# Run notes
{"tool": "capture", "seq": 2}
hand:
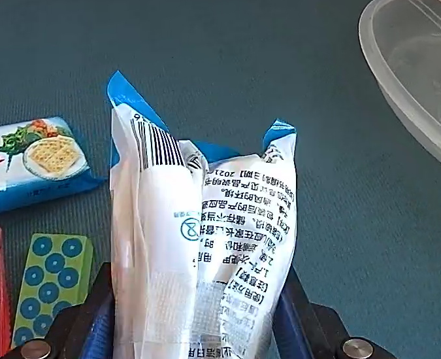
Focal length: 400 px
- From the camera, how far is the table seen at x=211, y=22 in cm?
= 30.9
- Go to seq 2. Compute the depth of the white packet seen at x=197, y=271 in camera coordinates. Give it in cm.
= 9.3
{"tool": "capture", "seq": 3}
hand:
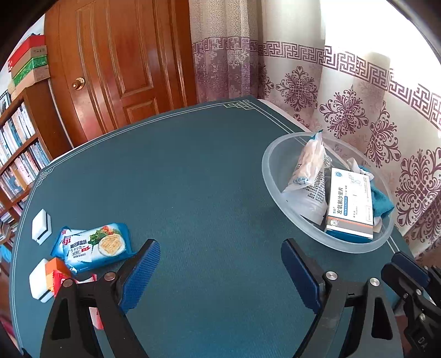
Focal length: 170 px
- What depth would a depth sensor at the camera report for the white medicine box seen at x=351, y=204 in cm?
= 16.1
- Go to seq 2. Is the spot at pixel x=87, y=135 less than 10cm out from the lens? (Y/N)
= N
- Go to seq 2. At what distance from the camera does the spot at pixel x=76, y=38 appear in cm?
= 29.3
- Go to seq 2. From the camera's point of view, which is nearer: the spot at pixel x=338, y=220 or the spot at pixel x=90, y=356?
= spot at pixel x=90, y=356
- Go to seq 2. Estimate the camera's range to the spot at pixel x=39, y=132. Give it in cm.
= 19.7
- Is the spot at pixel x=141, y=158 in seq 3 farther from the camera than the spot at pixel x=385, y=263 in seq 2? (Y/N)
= Y
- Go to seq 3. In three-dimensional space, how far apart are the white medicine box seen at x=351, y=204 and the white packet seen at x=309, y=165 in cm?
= 7.6
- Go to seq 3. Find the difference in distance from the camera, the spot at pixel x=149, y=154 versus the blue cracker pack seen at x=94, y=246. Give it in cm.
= 15.9
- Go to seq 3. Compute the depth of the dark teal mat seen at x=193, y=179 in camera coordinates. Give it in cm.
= 25.2
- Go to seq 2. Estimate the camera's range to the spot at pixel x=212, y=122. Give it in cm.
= 24.6
